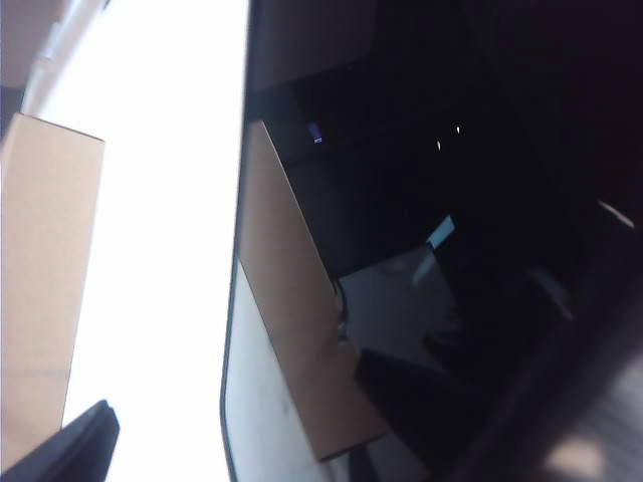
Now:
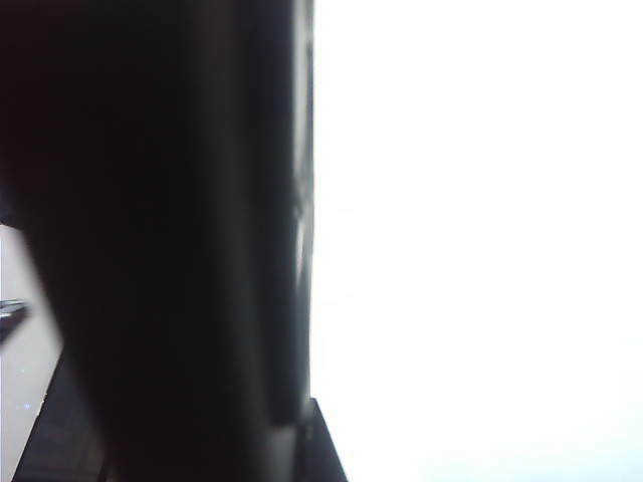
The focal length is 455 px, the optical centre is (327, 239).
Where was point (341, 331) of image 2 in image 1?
[143, 367]
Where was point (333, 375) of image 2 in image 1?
[139, 415]
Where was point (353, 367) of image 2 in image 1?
[154, 401]
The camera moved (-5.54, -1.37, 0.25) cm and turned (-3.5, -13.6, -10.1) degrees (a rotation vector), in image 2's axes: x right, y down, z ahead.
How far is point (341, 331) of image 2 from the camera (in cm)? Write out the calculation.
In image 1: (143, 367)
Lens distortion: small
With the camera's turn undone = (143, 367) rotated by (3.5, 13.6, 10.1) degrees = (245, 308)
Disparity in x = 245 - 341 = -96 px
Pixels from centre = 245 - 327 = -82 px
Depth = (focal length * move right - pixels from centre * move ahead) / disparity = (455 * (-5.54) - (-82) * 0.25) / (-96) = (-2520.7 - (-20.5)) / (-96) = -2500.2 / (-96) = 26.0 cm
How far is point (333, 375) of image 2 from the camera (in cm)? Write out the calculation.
In image 1: (139, 415)
Lens distortion: small
With the camera's turn undone = (139, 415) rotated by (3.5, 13.6, 10.1) degrees = (235, 349)
Disparity in x = 235 - 333 = -98 px
Pixels from centre = 235 - 327 = -92 px
Depth = (focal length * move right - pixels from centre * move ahead) / disparity = (455 * (-5.54) - (-92) * 0.25) / (-98) = (-2520.7 - (-23)) / (-98) = -2497.7 / (-98) = 25.5 cm
